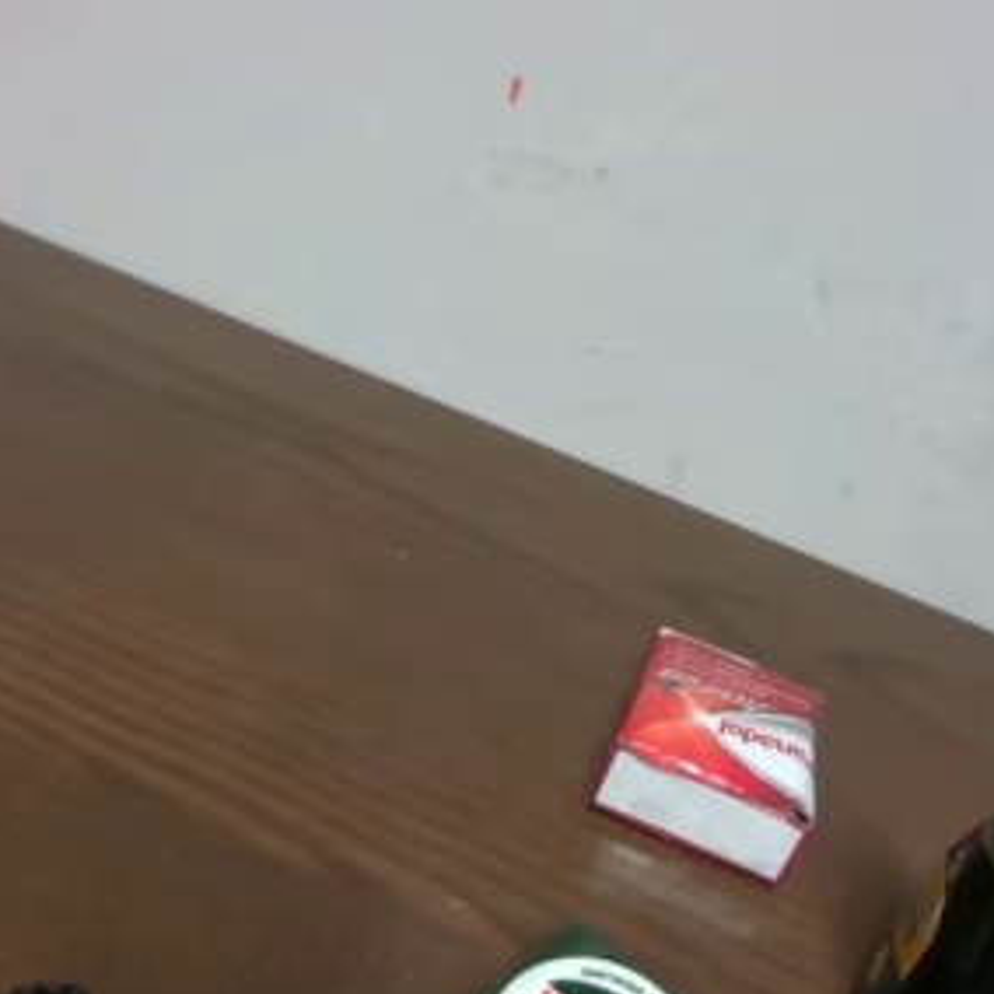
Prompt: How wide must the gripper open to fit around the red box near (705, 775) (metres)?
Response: 0.065 m

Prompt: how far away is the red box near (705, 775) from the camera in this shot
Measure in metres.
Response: 0.366 m

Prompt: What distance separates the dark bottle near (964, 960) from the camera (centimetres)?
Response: 29.7 cm

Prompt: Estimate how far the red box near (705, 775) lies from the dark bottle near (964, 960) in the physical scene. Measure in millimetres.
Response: 102 mm

